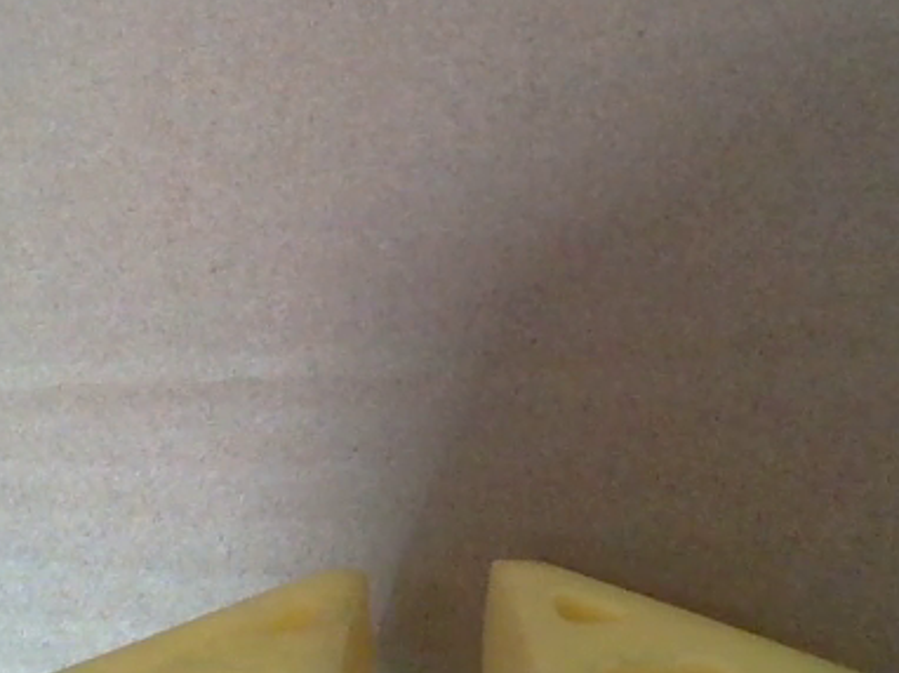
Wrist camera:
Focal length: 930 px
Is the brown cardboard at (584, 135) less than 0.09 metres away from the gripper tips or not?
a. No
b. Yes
b
